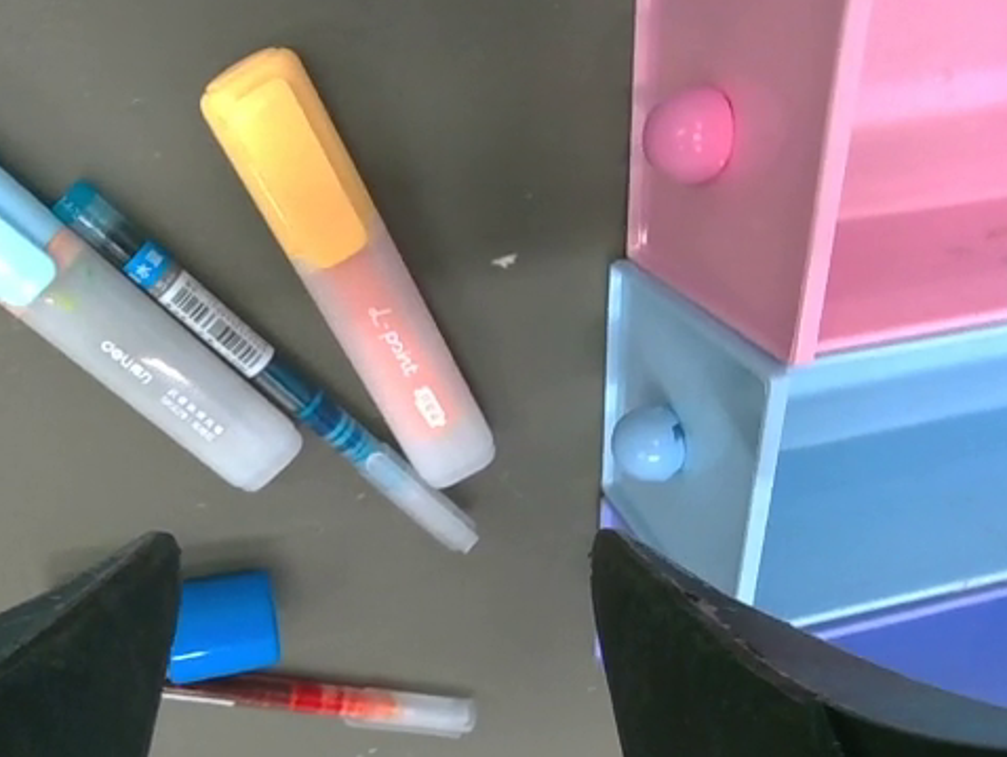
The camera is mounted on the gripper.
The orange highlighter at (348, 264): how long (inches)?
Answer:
4.6 in.
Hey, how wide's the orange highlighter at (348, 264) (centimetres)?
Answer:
I'd estimate 2.2 cm.
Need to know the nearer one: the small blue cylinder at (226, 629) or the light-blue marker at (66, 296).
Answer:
The light-blue marker is closest.
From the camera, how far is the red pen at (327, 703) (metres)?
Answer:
I'd estimate 0.269 m.
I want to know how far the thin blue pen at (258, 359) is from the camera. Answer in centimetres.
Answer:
20.6 cm or so.
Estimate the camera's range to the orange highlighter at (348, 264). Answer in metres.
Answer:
Its depth is about 0.192 m.
